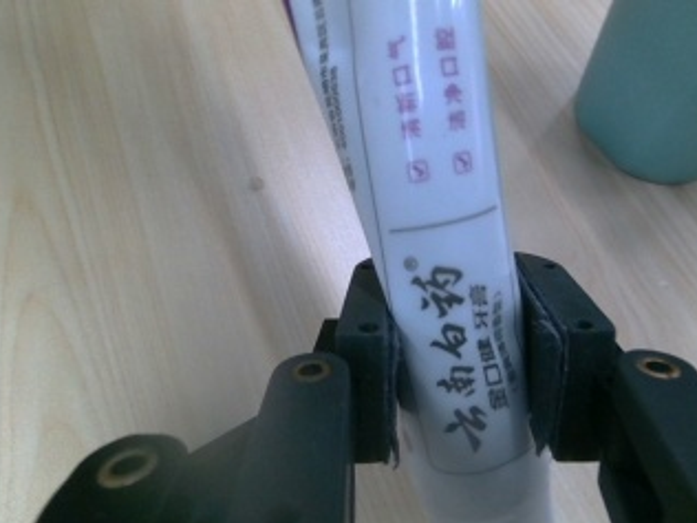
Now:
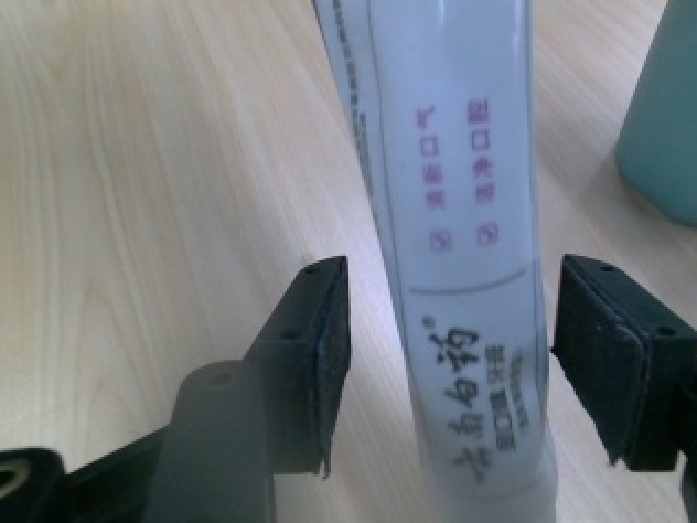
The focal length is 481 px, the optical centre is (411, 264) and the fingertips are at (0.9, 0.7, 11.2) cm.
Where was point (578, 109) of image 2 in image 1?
[542, 53]
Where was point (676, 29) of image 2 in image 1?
out of view
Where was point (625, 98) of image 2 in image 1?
[588, 46]
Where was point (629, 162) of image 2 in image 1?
[585, 112]
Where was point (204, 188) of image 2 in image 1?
[149, 103]
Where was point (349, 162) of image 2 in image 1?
[305, 86]
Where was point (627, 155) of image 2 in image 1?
[584, 105]
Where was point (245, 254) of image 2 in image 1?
[191, 175]
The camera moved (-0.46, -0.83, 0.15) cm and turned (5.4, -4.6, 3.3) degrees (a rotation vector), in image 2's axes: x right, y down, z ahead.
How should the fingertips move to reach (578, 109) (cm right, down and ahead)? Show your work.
Match in image 1: (542, 53)
Lens distortion: small
Without the rotation = (542, 53) rotated by (-5.4, 4.6, -3.3) degrees = (568, 93)
Shift in y = 93 − 109 = -16 px
Pixels from centre = 93 − 264 = -171 px
Depth = (focal length × move down − pixels from centre × move ahead) / shift = (481 × (-0.83) − (-171) × 0.15) / (-16) = (-399.23 − (-25.65)) / (-16) = -373.58 / (-16) = 23.3 cm
Right of the camera = (x − centre x) × depth / focal length = (578 − 411) × 23.3 / 481 = 8.1 cm
Down from the camera = (y − centre y) × depth / focal length = (109 − 264) × 23.3 / 481 = -7.5 cm
From the fingertips = (right, down, depth) − fingertips = (8.1, -7.5, 23.3) − (0.9, 0.7, 11.2) = (7.2, -8.2, 12.1) cm
Is that point where the fingertips would close? no
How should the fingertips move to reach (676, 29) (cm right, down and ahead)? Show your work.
Match in image 1: out of view, so can't triangulate
Depth by eye ≈ 16.0 cm
Right of the camera = (x − centre x) × depth / focal length = (676 − 411) × 16.0 / 481 = 8.8 cm
Down from the camera = (y − centre y) × depth / focal length = (29 − 264) × 16.0 / 481 = -7.8 cm
From the fingertips = (right, down, depth) − fingertips = (8.8, -7.8, 16.0) − (0.9, 0.7, 11.2) = (7.9, -8.5, 4.8) cm
Is that point where the fingertips would close? no
